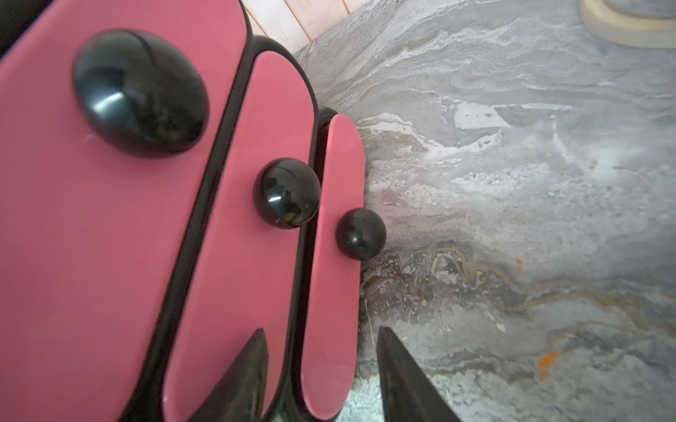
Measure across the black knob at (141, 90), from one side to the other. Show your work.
Physical span ≈ 3.3 cm
Edge pixels: (114, 144), (166, 41)
Span in the image = √((166 − 114)² + (144 − 41)²) = 115 px
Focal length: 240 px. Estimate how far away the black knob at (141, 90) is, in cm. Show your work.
Distance = focal length × physical span / span in the image = 240 × 3.3 / 115 = 6.9 cm
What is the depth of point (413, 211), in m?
0.169
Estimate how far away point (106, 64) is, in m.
0.062
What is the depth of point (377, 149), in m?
0.209
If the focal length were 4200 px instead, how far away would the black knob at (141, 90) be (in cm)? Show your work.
Distance = focal length × physical span / span in the image = 4200 × 3.3 / 115 = 120.5 cm
